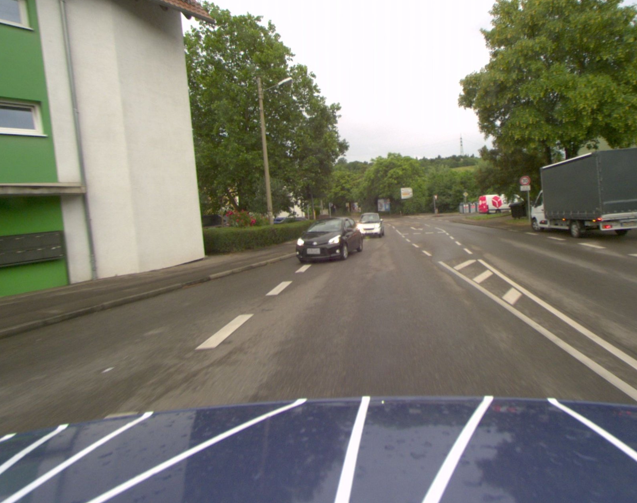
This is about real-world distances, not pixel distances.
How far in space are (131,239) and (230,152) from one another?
16644 mm

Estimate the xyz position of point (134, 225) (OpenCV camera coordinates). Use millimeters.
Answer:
(-5493, -848, 11968)

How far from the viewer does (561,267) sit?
8.85 metres

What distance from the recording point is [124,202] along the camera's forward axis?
38.4ft

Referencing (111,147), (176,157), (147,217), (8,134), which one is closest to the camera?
(8,134)

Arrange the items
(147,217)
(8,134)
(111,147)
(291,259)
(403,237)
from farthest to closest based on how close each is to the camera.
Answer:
(403,237), (291,259), (147,217), (111,147), (8,134)

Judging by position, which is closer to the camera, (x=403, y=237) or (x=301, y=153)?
(x=403, y=237)

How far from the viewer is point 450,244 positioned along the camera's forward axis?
51.4 ft

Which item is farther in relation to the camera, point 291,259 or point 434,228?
point 434,228

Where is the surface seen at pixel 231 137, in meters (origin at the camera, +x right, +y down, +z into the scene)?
(-6.23, -8.53, 27.41)

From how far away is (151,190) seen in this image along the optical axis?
41.4 ft

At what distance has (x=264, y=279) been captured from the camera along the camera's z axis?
10683mm

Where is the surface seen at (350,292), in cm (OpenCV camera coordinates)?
(76, 86, 795)

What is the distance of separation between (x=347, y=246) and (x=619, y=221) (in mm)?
9506

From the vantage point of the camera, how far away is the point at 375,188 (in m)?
66.0

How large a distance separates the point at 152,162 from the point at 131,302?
5.71 m

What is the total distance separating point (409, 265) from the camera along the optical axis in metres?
11.1

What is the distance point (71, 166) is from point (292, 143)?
22657mm

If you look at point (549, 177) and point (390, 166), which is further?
point (390, 166)

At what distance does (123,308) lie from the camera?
838 centimetres

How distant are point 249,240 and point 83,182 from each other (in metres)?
7.45

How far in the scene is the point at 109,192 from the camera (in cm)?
1143

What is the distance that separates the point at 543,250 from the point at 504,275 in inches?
188
